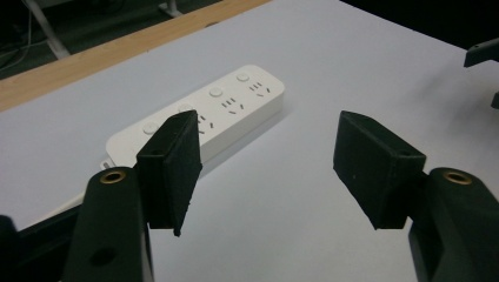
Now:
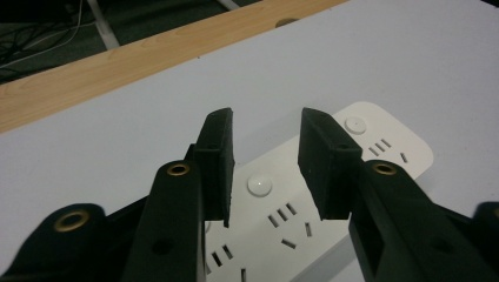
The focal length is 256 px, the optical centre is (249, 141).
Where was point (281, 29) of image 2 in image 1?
[210, 28]
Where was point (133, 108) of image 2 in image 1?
[104, 85]
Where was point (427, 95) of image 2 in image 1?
[301, 63]
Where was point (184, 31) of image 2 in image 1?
[136, 35]
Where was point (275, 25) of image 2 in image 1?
[205, 26]
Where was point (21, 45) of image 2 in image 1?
out of view
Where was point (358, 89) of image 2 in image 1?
[257, 63]
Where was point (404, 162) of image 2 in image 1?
[268, 92]
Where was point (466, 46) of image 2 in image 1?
[331, 32]
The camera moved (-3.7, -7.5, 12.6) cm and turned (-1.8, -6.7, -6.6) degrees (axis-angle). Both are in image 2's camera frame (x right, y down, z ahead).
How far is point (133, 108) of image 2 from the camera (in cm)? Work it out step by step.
Match in image 1: (104, 85)
Lens distortion: small
Without the rotation = (104, 85) rotated by (1.8, 6.7, 6.6) degrees = (148, 66)
Shift in y = 66 − 108 = -42 px
Pixels from centre = 66 − 141 = -75 px
Depth = (focal length × move down − pixels from centre × move ahead) ÷ shift = (256 × (-7.5) − (-75) × 12.6) ÷ (-42) = (-1920 − (-945)) ÷ (-42) = -975 ÷ (-42) = 23.2 cm
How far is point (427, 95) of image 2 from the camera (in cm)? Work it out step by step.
Match in image 1: (301, 63)
Lens distortion: small
Without the rotation = (301, 63) rotated by (1.8, 6.7, 6.6) degrees = (343, 60)
Shift in x = 343 − 427 = -84 px
Pixels from centre = 343 − 249 = 94 px
Depth = (focal length × move right − pixels from centre × move ahead) ÷ shift = (256 × (-3.7) − 94 × 12.6) ÷ (-84) = (-947.2 − 1184.4) ÷ (-84) = -2131.6 ÷ (-84) = 25.4 cm
